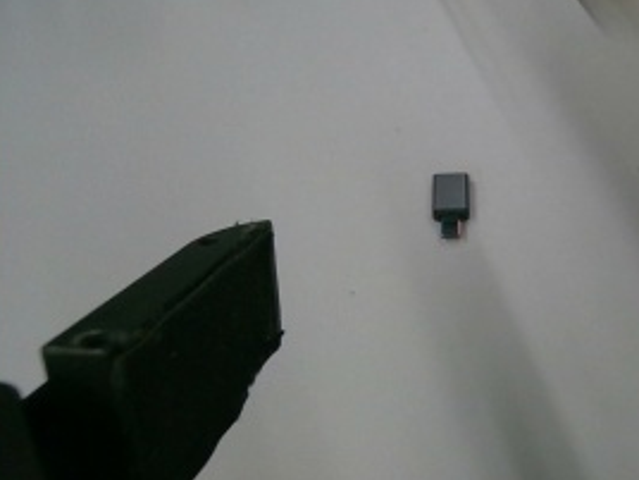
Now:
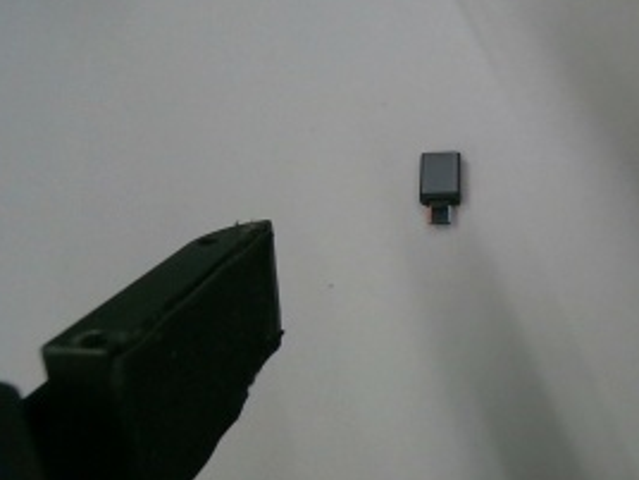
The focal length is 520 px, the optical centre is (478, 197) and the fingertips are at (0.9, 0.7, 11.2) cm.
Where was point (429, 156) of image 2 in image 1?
[441, 177]
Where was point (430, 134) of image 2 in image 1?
[438, 157]
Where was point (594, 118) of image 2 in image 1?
[586, 144]
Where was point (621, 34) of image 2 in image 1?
[608, 70]
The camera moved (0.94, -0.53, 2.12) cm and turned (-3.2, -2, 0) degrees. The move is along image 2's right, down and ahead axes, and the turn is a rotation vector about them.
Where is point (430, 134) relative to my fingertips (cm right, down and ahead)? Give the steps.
Match in image 1: (438, 157)
Lens distortion: small
Without the rotation = (438, 157) rotated by (3.2, 2, 0) degrees = (456, 128)
Shift in x = 456 - 430 = 26 px
Pixels from centre = 456 - 478 = -22 px
Depth = (focal length · move right - pixels from centre · move ahead) / shift = (520 · 0.94 - (-22) · 2.12) / 26 = (488.8 - (-46.64)) / 26 = 535.44 / 26 = 20.6 cm
Right of the camera = (x - centre x) · depth / focal length = (430 - 478) · 20.6 / 520 = -1.9 cm
Down from the camera = (y - centre y) · depth / focal length = (134 - 197) · 20.6 / 520 = -2.5 cm
From the fingertips = (right, down, depth) - fingertips = (-1.9, -2.5, 20.6) - (0.9, 0.7, 11.2) = (-2.8, -3.2, 9.4) cm
Between the fingers? no
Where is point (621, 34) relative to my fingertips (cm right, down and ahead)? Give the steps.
Match in image 1: (608, 70)
Lens distortion: small
Without the rotation = (608, 70) rotated by (3.2, 2, 0) degrees = (630, 37)
Shift in x = 630 - 621 = 9 px, too small to triangulate
Depth ≈ 21.1 cm
Right of the camera = (x - centre x) · depth / focal length = (621 - 478) · 21.1 / 520 = 5.8 cm
Down from the camera = (y - centre y) · depth / focal length = (34 - 197) · 21.1 / 520 = -6.6 cm
From the fingertips = (right, down, depth) - fingertips = (5.8, -6.6, 21.1) - (0.9, 0.7, 11.2) = (4.9, -7.3, 9.9) cm
Between the fingers? no
